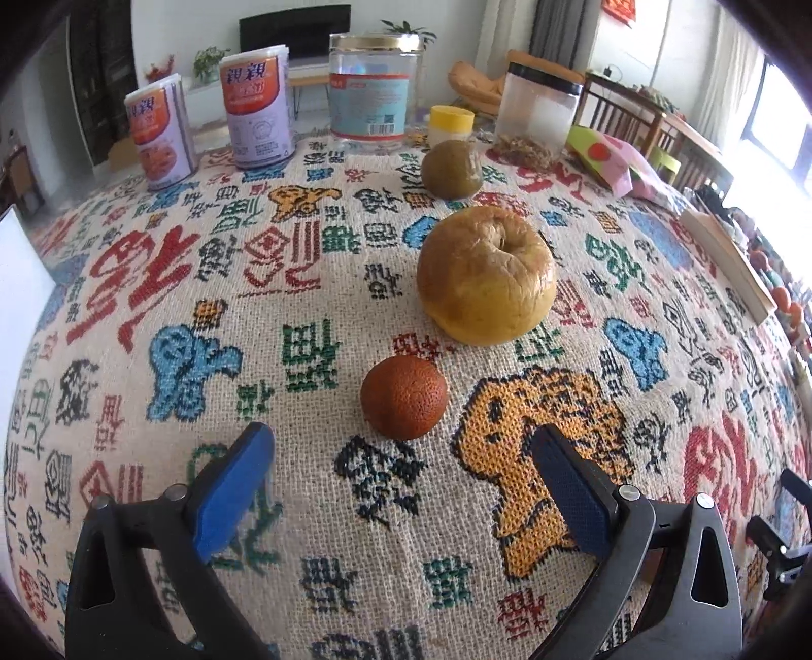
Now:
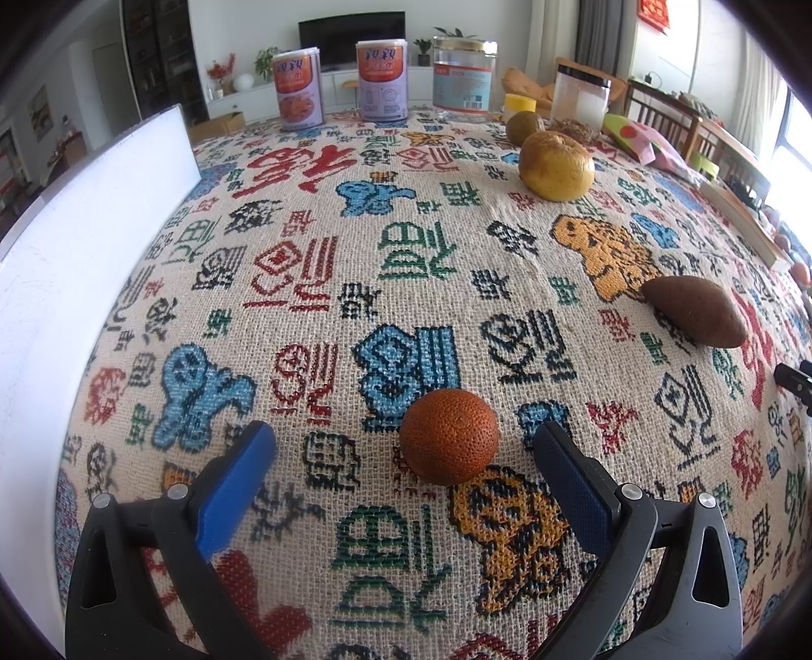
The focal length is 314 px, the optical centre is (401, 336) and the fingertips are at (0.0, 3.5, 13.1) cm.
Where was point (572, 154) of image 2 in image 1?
[516, 278]
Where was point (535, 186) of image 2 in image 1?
[442, 325]
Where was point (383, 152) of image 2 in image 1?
[229, 244]
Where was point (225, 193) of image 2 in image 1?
[63, 328]
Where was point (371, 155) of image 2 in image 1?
[212, 253]
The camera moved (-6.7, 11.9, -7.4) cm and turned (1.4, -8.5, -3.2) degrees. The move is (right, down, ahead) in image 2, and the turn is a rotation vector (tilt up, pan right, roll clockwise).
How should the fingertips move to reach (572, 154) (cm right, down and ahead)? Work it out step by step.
Same point in image 1: (516, 278)
Lens distortion: too large to triangulate
Depth ≈ 17.9 cm
Right of the camera ≈ 12.7 cm
Down from the camera ≈ -13.5 cm
Offset = (right, down, depth) - fingertips = (12.7, -13.5, 17.9) - (0.0, 3.5, 13.1) = (12.7, -17.0, 4.8) cm
Is that point where the fingertips would close? no
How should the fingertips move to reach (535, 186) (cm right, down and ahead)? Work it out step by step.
Same point in image 1: (442, 325)
Lens distortion: too large to triangulate
Depth ≈ 21.0 cm
Right of the camera ≈ 10.5 cm
Down from the camera ≈ -11.7 cm
Offset = (right, down, depth) - fingertips = (10.5, -11.7, 21.0) - (0.0, 3.5, 13.1) = (10.5, -15.2, 7.9) cm
Is that point where the fingertips would close? no
